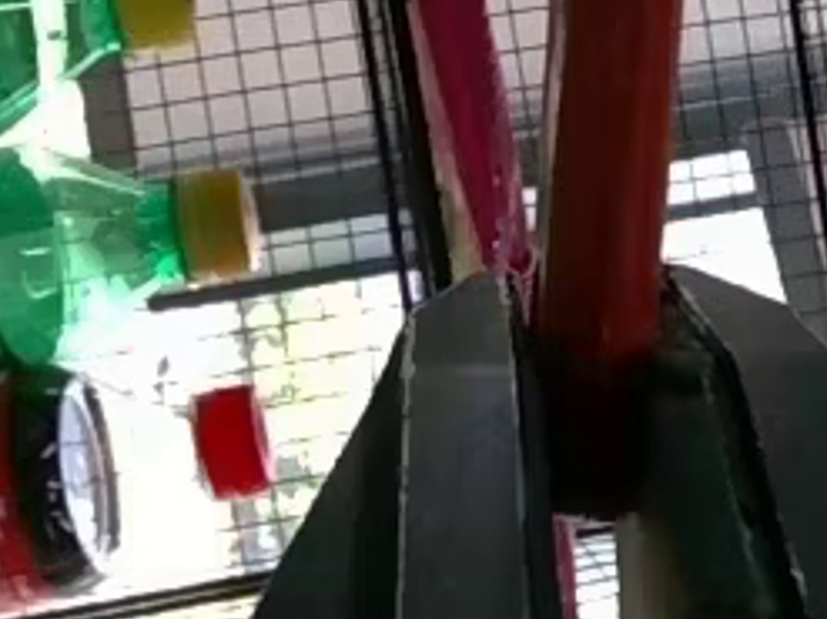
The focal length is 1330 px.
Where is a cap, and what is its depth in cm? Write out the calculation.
Pixel: (229, 416)
Edges: (220, 388), (242, 496)
Apparent size = √((242 - 220)² + (496 - 388)²) = 110 px
Actual size ≈ 2.9 cm
Distance = focal length × actual size / apparent size = 1330 × 2.9 / 110 = 35.1 cm
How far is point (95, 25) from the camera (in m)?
0.336
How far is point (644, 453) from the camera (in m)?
0.078
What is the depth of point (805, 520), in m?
0.068
